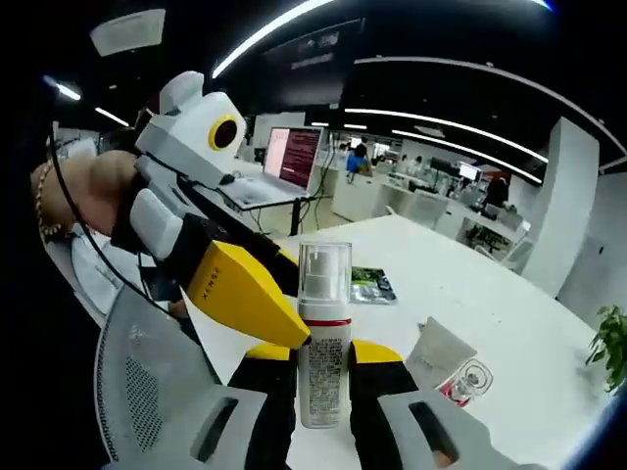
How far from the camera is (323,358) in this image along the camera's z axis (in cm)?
9.3

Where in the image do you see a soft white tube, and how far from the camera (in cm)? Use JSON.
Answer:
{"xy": [437, 358], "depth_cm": 15.7}

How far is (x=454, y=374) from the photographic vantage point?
141mm

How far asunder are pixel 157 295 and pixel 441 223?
2517mm

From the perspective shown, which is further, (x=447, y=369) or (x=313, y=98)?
(x=313, y=98)

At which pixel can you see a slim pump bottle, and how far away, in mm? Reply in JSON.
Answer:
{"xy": [324, 338], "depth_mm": 94}

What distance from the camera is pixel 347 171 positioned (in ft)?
9.859

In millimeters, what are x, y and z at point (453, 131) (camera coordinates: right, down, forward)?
(3578, -3172, 4401)

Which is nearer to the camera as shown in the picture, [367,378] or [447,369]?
[367,378]

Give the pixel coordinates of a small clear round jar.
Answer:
(471,380)

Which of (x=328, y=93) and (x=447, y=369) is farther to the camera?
(x=328, y=93)

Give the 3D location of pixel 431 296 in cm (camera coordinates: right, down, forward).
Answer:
(29.5, 14.7, 51.6)

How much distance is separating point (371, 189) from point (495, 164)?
456.6cm

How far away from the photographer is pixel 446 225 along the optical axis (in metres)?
2.108

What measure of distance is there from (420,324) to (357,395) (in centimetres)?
42.2

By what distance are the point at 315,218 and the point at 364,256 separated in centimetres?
231.9

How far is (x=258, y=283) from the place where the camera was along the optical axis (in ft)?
0.244

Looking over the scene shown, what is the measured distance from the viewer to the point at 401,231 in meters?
0.964

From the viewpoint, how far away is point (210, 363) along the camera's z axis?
0.255m

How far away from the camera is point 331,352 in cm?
9.4
